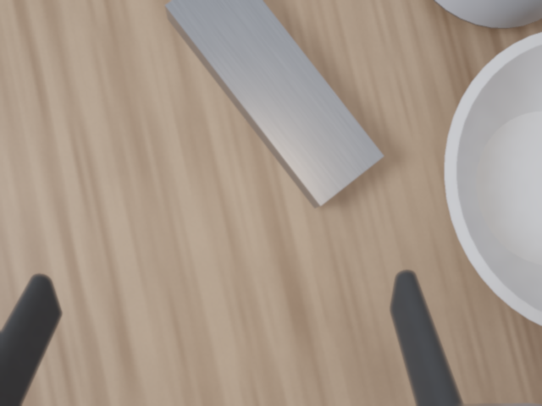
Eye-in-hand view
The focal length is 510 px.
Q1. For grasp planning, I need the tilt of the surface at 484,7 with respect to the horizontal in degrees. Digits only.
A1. 90

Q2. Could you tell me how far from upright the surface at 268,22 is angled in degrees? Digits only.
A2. 90

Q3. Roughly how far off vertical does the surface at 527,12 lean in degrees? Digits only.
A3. 0

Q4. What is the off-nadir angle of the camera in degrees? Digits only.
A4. 8

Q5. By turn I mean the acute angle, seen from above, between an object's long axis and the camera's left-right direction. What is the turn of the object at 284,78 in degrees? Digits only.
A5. 52

